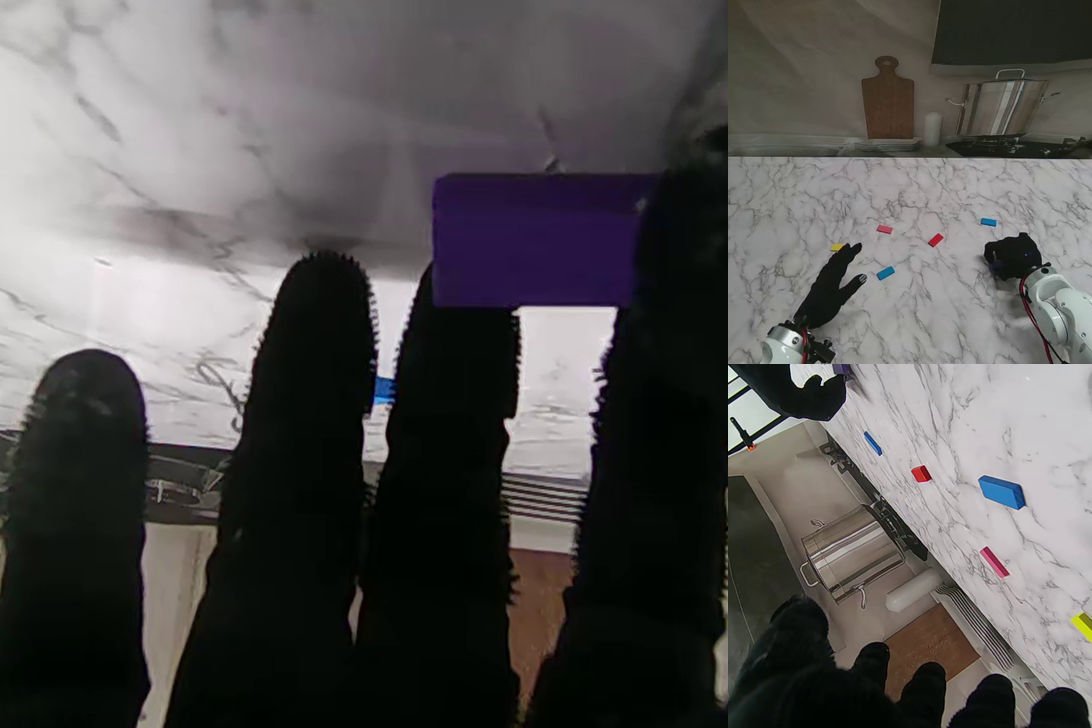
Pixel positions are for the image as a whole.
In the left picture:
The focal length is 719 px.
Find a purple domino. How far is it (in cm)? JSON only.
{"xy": [532, 239], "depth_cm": 9.3}
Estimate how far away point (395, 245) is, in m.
0.123
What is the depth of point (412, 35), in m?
0.070
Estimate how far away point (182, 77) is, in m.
0.079
